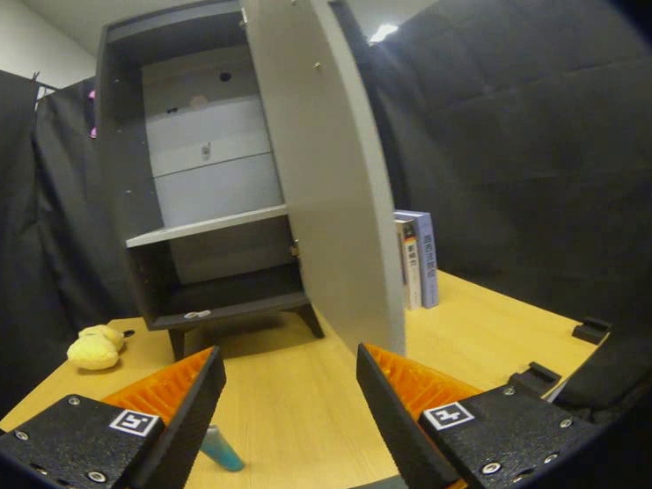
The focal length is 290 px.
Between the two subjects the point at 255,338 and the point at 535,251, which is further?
the point at 535,251

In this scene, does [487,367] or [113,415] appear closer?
[113,415]

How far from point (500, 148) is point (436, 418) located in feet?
3.534

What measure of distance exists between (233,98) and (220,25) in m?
0.269

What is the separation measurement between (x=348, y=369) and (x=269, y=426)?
0.626 ft

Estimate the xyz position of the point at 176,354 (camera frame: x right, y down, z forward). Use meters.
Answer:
(-0.316, 0.284, 0.526)

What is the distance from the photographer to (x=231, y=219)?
1.641ft

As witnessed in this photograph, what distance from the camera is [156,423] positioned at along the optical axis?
61mm

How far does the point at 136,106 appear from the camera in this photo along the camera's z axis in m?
0.579

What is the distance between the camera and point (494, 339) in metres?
0.477

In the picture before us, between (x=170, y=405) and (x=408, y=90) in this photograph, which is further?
(x=408, y=90)

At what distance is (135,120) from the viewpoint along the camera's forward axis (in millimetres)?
575

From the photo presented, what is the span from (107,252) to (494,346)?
48.48 inches

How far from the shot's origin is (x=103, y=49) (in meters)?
0.343

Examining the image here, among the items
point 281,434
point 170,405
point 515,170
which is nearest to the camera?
point 170,405

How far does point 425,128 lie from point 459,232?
527mm

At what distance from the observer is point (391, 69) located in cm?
113.5

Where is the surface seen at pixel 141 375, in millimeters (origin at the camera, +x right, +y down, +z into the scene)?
(-390, 343, 474)

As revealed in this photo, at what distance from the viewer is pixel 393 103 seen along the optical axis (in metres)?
1.206

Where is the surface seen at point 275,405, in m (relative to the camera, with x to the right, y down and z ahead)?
(-0.072, 0.301, 0.396)

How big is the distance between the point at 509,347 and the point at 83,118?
1698mm

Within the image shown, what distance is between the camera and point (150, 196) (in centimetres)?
64.0

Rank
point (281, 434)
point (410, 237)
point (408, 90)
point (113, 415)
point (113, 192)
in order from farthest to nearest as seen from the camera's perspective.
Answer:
point (408, 90) → point (410, 237) → point (113, 192) → point (281, 434) → point (113, 415)
